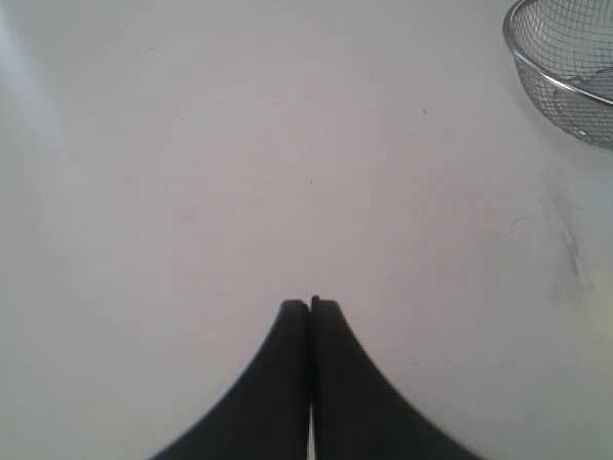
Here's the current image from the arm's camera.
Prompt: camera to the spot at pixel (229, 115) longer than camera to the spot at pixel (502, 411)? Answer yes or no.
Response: yes

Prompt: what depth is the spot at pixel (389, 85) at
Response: 431 millimetres, roughly.

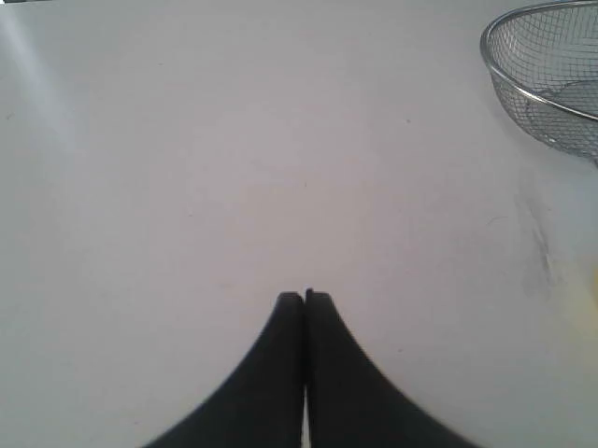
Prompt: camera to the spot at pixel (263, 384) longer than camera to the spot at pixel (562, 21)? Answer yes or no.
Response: no

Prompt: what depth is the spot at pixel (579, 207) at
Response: 323 millimetres, roughly.

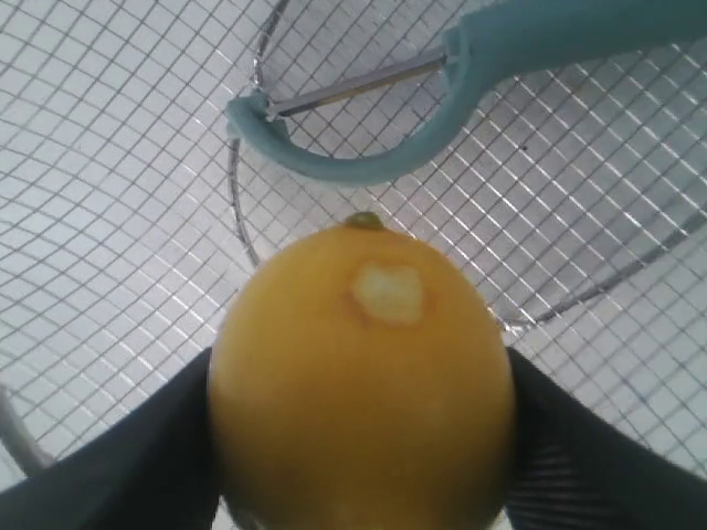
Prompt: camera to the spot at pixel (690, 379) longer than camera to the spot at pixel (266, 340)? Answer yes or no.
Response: yes

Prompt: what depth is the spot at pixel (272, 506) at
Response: 81 millimetres, roughly.

